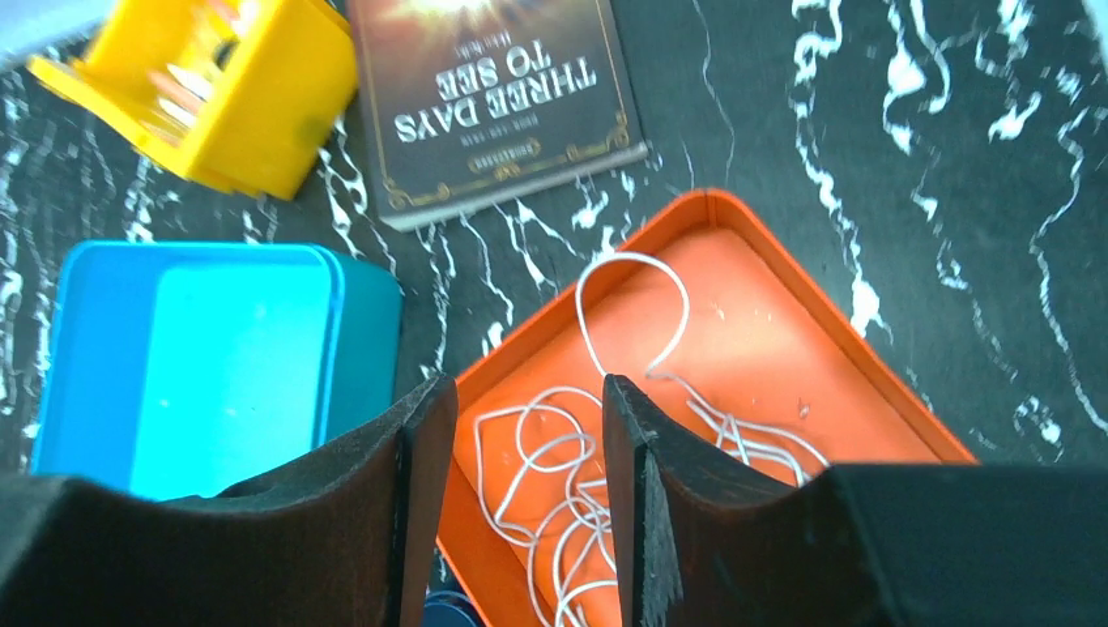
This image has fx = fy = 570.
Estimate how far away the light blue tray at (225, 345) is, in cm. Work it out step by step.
Real size ≈ 19.5 cm
Edge pixels: (50, 369), (394, 375)
Size in pixels = √((394 − 50)² + (375 − 369)²) = 344 px
Depth = focal length × real size / size in pixels = 570 × 19.5 / 344 = 32.3 cm
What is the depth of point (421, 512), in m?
0.11
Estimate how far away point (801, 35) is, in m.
0.27
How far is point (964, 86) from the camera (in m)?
0.25
